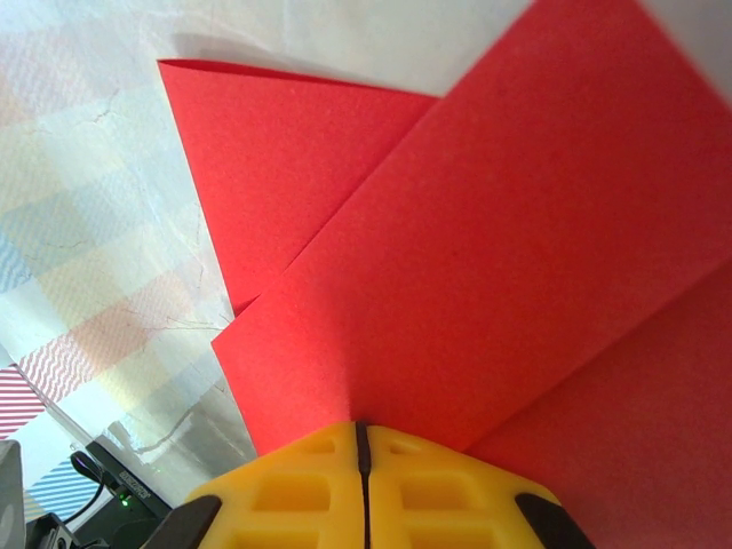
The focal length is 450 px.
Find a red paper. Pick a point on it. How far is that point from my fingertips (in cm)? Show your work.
Where the fingertips would meet: at (367, 445), depth ~ 9.3 cm
Red paper: at (555, 200), depth ~ 4.4 cm
Forward = object depth - fingertip depth = 4.4 - 9.3 = -4.9 cm
Right of the fingertips ~ 1.8 cm
Down from the fingertips ~ -4.3 cm
Straight-line distance = sqrt(forward**2 + right**2 + down**2) = sqrt((-4.9)**2 + 1.8**2 + (-4.3)**2) = 6.8 cm
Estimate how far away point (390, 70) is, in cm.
4.7
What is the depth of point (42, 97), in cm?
10.1
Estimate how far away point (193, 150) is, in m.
0.075
